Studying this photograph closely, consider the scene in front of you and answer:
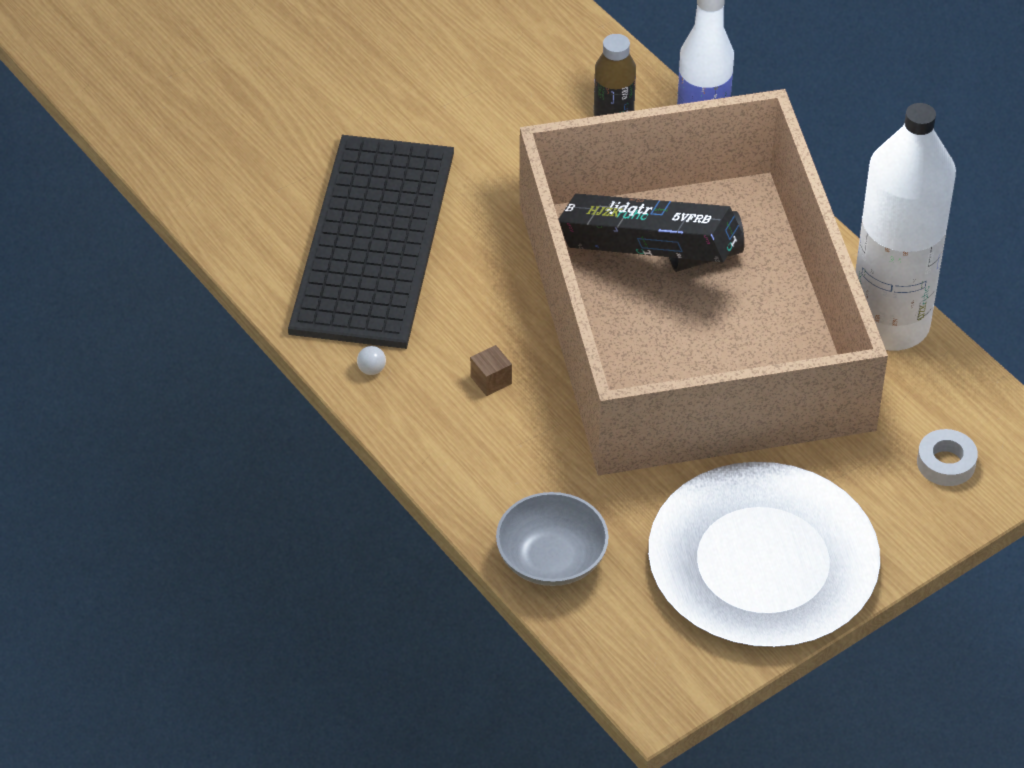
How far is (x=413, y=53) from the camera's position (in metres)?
3.388

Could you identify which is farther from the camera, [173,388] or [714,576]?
[173,388]

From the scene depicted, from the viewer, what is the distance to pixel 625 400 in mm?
2889

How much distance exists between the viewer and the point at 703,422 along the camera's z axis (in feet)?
9.653

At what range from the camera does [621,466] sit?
2.970 metres

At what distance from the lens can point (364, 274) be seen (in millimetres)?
3135

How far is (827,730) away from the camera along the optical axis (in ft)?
11.682

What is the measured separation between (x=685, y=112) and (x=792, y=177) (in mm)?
138

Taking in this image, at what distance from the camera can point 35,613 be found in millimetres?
3677

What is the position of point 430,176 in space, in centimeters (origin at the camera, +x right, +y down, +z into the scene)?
(-9.2, -23.4, 323.2)

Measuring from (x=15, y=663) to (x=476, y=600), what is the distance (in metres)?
0.590

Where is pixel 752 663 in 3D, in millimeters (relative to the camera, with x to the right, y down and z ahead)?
(236, 275, 2820)

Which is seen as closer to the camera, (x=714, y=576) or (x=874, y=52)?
(x=714, y=576)

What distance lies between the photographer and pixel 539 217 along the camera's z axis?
3096mm

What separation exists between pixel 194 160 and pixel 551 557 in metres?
0.697

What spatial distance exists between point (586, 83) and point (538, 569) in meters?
0.714

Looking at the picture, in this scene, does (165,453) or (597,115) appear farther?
(165,453)
